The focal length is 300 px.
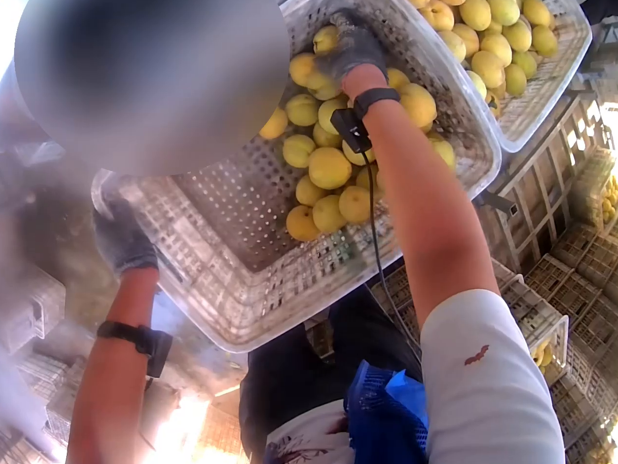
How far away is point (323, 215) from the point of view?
566 millimetres

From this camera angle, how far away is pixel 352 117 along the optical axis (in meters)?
0.400

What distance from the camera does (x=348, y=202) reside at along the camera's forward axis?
1.699 feet

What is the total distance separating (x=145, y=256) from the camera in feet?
1.181

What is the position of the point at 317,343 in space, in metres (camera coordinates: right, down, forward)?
(0.055, 0.518, 1.339)

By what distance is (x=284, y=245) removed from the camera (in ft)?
2.258

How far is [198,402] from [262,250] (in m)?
1.605

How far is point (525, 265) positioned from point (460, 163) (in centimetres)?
174.5

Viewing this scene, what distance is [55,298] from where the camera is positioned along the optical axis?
1426mm

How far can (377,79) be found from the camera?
0.391 meters

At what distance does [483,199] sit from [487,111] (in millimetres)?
1287

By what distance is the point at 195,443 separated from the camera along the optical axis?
1449 millimetres

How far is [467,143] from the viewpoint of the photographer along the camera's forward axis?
0.435 m

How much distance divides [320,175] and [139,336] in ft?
1.379

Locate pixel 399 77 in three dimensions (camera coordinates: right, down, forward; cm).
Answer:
(16.0, -24.7, 43.1)

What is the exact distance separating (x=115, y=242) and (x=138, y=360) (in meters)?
0.167

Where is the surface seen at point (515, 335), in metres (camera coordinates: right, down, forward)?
(0.175, 0.082, 0.191)

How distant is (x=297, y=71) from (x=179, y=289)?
0.438 meters
